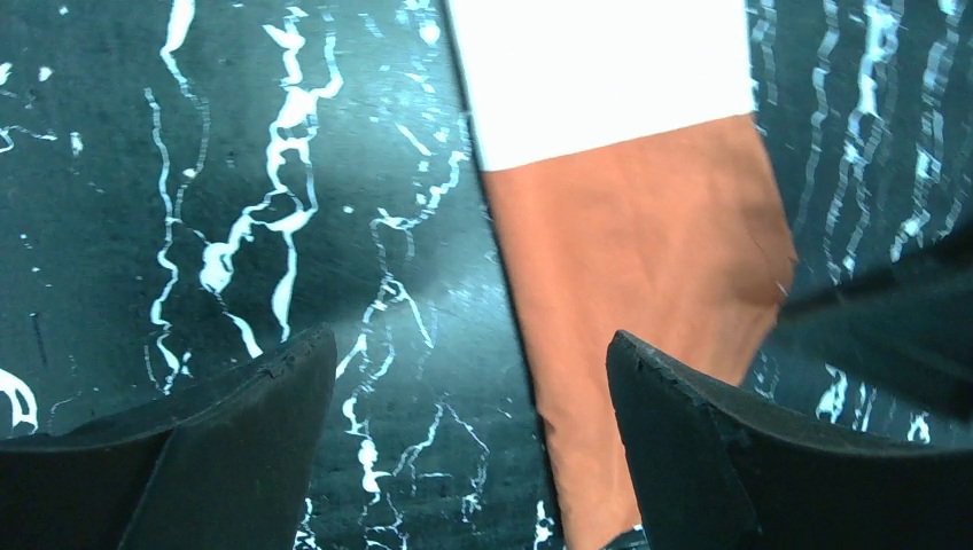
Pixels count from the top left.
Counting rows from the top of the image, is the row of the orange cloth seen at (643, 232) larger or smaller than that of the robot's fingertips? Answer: smaller
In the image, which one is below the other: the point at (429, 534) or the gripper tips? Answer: the point at (429, 534)
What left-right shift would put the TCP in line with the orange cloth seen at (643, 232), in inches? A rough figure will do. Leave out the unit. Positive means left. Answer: -3
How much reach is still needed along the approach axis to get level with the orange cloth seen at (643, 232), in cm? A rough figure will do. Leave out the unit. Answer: 10
